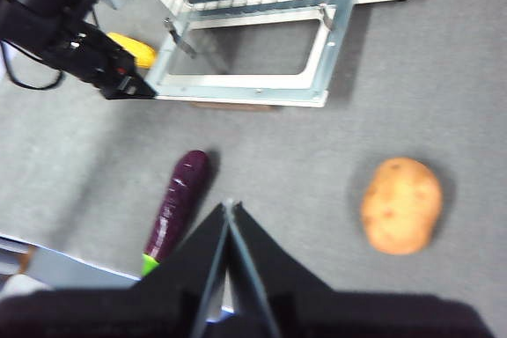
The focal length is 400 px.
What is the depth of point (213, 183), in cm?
52.3
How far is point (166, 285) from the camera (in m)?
0.079
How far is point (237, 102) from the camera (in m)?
0.506
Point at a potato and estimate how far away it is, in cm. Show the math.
Pixel: (400, 205)
Edges: (381, 252), (420, 163)
Size in the image = √((420 - 381)² + (252 - 163)²) = 97 px
Actual size ≈ 9.0 cm
Depth = focal length × actual size / size in the image = 400 × 9.0 / 97 = 37.1 cm
